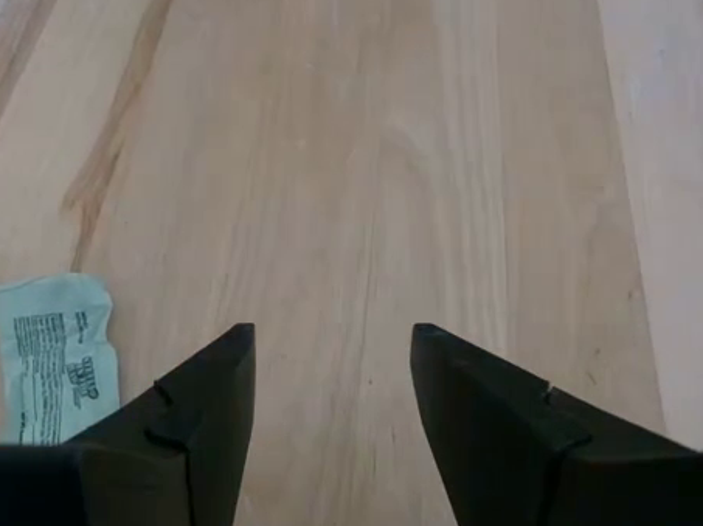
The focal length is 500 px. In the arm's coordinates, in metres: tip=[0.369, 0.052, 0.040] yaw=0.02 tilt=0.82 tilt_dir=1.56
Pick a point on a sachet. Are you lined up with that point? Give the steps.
Sachet: at (62, 380)
Where the gripper would land if it went straight down: (314, 386)
Offset right in the image ≈ -0.073 m
Offset up in the image ≈ -0.001 m
Image right, in the arm's axes = (cos(yaw), sin(yaw)) = (cos(0.02), sin(0.02)) = (1.000, 0.020)
Image up, in the arm's axes = (-sin(yaw), cos(yaw)) = (-0.020, 1.000)
Move = offset right × image right + offset up × image up = -0.073 × (1.000, 0.020) + (-0.001) × (-0.020, 1.000) = (-0.073, -0.002) m
Target = tip + move = (0.369, 0.052) + (-0.073, -0.002) = (0.296, 0.050) m
Length of the move = √((-0.073)² + (-0.002)²) = 0.073 m
Lined up (within 0.02 m)? 0.073 ≥ 0.02, so no
